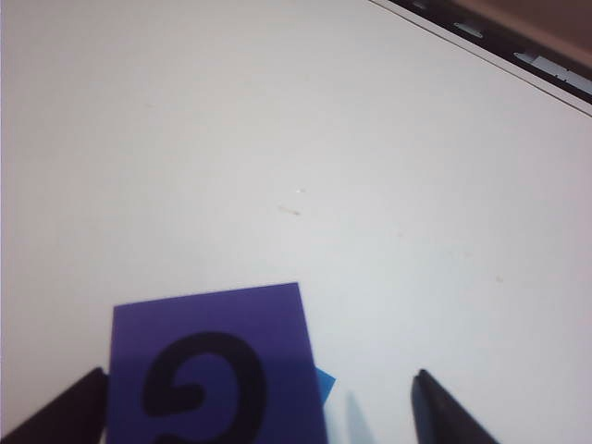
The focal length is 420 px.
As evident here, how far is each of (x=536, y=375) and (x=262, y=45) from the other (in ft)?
1.037

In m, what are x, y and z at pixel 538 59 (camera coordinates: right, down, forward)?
(0.221, -0.150, 0.393)

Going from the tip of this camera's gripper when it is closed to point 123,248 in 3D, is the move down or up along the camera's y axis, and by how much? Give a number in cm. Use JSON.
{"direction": "up", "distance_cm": 2.2}

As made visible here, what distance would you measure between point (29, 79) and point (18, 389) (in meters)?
0.233

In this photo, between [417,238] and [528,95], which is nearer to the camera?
[417,238]

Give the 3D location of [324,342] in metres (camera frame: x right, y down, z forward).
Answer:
(0.012, 0.063, 0.217)

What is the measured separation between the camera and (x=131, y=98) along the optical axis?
312 millimetres

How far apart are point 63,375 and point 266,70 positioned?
260mm

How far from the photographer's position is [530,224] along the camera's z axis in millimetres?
276

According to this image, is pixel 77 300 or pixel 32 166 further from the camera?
pixel 32 166

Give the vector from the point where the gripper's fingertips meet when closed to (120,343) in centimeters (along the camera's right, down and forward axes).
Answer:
(-3.6, -0.7, 0.9)

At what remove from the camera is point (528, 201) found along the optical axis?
28.8 cm

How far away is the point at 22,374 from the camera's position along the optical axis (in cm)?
19.5

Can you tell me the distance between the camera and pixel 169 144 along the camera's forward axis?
11.35 inches

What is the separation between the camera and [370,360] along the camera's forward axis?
0.214 metres

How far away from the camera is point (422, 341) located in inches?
8.75

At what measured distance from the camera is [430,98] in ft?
1.130

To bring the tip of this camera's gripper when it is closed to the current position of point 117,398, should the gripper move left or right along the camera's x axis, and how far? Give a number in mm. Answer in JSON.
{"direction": "left", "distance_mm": 33}

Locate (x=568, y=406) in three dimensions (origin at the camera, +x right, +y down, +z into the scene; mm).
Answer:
(133, 93, 209)

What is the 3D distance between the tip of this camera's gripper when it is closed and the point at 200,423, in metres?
0.017

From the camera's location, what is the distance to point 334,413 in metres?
0.198

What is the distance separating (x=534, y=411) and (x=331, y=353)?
0.102 meters

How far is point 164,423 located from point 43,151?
24.3 centimetres

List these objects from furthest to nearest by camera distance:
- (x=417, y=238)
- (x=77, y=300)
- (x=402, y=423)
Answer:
1. (x=417, y=238)
2. (x=77, y=300)
3. (x=402, y=423)

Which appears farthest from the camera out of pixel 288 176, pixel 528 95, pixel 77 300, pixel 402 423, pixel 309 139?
pixel 528 95

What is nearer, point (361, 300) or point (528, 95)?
point (361, 300)

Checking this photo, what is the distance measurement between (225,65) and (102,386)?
0.303 m
